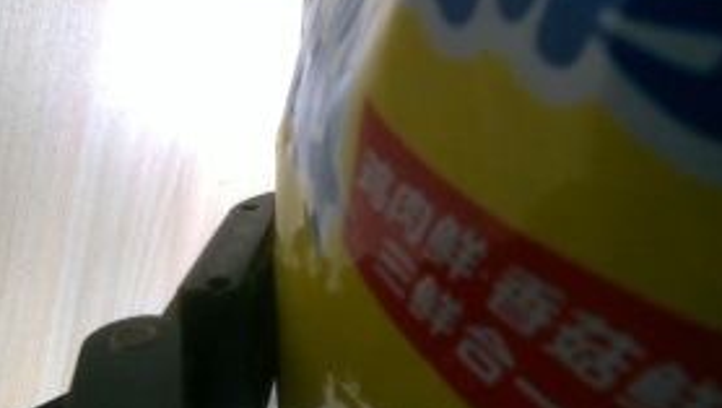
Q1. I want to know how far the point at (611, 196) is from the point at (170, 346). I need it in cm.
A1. Around 5.7 cm, point to point.

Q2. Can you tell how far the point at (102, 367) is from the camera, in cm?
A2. Somewhere near 7.0 cm.

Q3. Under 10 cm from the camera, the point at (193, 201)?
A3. no

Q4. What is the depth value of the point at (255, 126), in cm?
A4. Around 30.9 cm.

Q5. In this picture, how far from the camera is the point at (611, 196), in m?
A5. Approximately 0.046 m.

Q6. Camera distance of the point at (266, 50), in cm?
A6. Estimated at 29.4 cm.

